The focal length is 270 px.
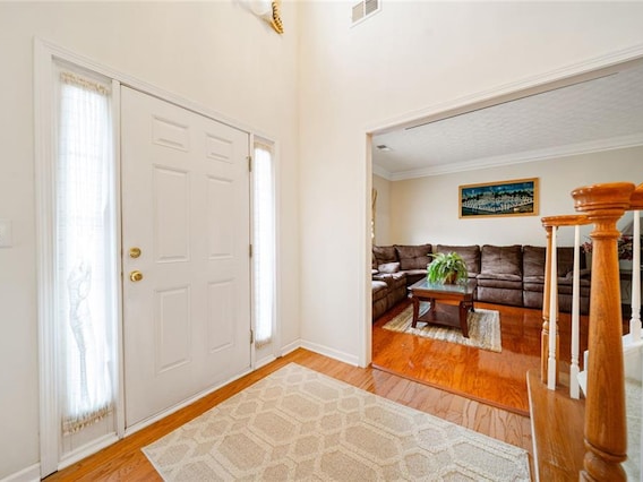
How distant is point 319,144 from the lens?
2656 mm

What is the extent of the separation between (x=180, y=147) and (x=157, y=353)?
1352 millimetres

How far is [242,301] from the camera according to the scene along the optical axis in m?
2.19

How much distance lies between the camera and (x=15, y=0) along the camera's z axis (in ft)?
3.78

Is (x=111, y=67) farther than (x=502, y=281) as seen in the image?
No

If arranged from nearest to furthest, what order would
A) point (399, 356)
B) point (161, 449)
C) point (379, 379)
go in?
point (161, 449)
point (379, 379)
point (399, 356)

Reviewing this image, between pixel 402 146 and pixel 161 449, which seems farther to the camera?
pixel 402 146

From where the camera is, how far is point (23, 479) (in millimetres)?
1170

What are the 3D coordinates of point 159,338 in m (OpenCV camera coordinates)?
(-1.04, 0.62, 1.66)

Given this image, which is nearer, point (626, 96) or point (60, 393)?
point (60, 393)

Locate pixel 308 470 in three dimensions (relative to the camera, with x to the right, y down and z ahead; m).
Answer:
(-0.07, 1.15, 1.33)

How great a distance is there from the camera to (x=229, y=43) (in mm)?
2088

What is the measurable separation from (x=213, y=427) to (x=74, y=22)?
2.36 m

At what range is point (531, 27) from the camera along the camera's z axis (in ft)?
5.70

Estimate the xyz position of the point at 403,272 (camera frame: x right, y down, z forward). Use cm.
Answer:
(153, 59, 512)

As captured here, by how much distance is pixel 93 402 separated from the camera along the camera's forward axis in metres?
1.41

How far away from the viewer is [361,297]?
2.39 meters

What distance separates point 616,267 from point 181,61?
7.82 feet

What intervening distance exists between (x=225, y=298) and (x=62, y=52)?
168 centimetres

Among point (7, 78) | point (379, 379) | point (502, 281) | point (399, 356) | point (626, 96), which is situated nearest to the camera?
point (7, 78)

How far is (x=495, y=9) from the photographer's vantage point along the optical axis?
184 cm

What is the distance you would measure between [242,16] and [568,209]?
223 inches

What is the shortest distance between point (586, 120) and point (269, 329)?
486 cm
